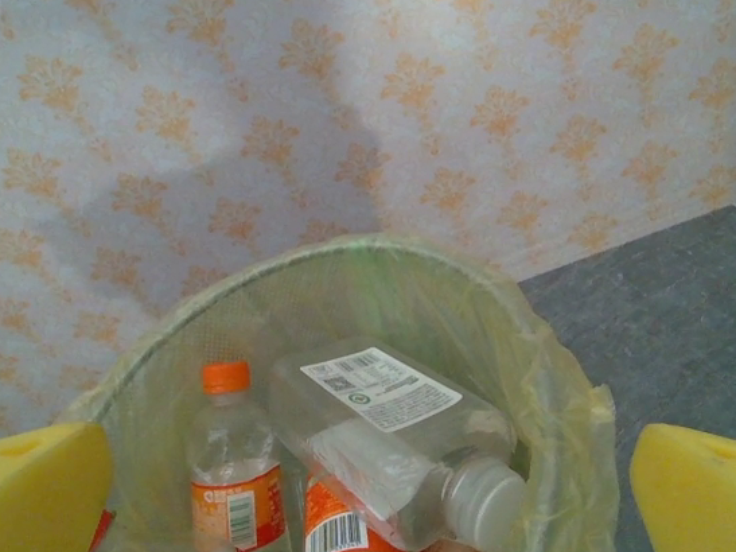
[request] How far past the fingertips, in the pointing direction, is the white-labelled bottle at [405, 443]? I need it in cm. Number only.
[reply] 12.6
[request] How far past the fingertips, in the pointing direction, is the upended bottle at [237, 504]? I need it in cm. Number only.
[reply] 15.0
[request] How far past the fingertips, in the pointing direction, is the bin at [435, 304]? I need it in cm. Number only.
[reply] 20.5
[request] How much left-right adjustment before the fingers are lined up with the white-labelled bottle at [405, 443]? I need it in cm. Number only. Count right as positive.
[reply] 1.7
[request] Operator question: is the upended bottle at [237, 504] on the right of the gripper? Answer yes or no.
[reply] No
